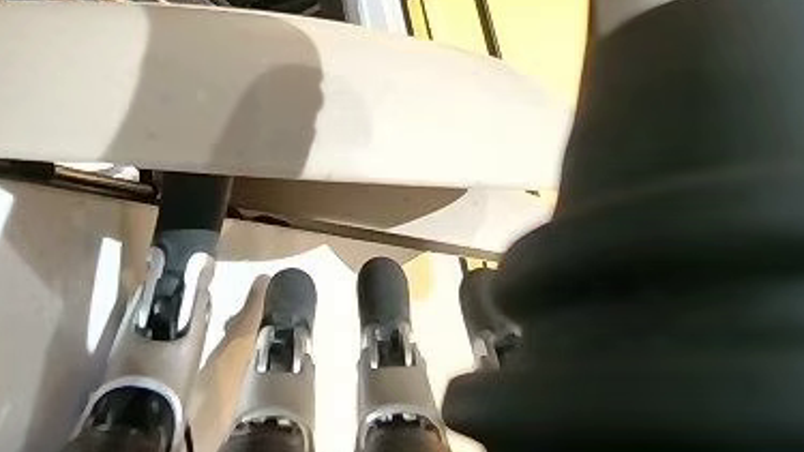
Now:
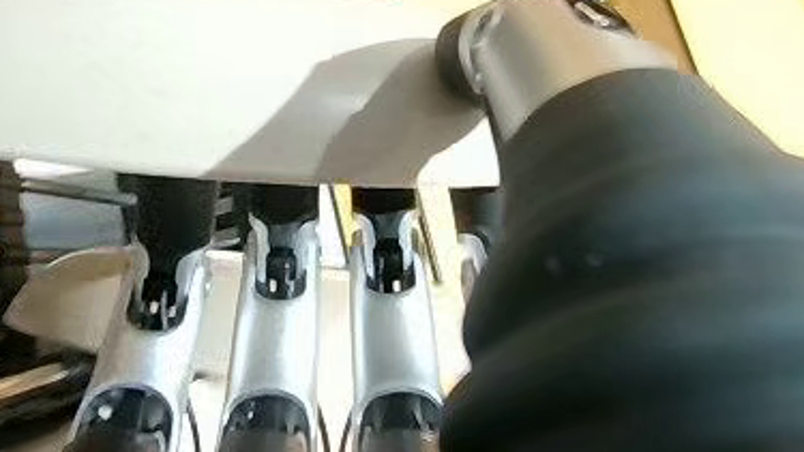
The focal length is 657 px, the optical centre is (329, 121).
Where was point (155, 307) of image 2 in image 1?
moved
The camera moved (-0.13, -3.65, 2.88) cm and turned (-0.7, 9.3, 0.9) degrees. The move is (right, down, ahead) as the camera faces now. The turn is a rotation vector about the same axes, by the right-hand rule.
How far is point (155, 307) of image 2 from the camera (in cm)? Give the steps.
Match in image 1: it moved, so can't triangulate
Depth ≈ 12.1 cm
